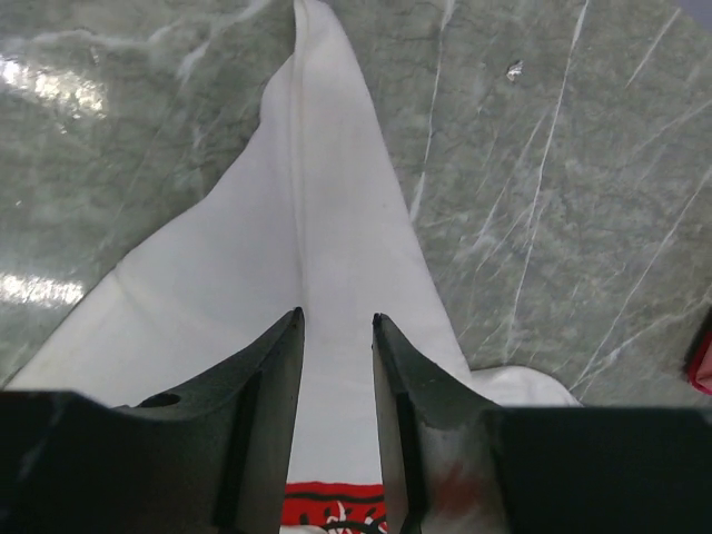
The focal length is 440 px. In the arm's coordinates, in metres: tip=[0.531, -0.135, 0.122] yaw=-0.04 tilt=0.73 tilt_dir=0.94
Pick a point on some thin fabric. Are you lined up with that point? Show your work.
Thin fabric: pixel (303, 225)
Where the gripper would land if it went straight down: (260, 251)
Error right in the picture ≈ 0.025 m
Error up in the picture ≈ 0.013 m
Picture right, in the arm's axes = (cos(yaw), sin(yaw)) = (cos(-0.04), sin(-0.04)) = (0.999, -0.040)
Picture up, in the arm's axes = (-sin(yaw), cos(yaw)) = (0.040, 0.999)
Move = error right · picture right + error up · picture up = 0.025 · (0.999, -0.040) + 0.013 · (0.040, 0.999) = (0.025, 0.012) m
Target = tip + move = (0.531, -0.135) + (0.025, 0.012) = (0.556, -0.123) m
Length of the move = √(0.025² + 0.012²) = 0.028 m
Lined up (within 0.02 m)? 0.028 ≥ 0.02, so no
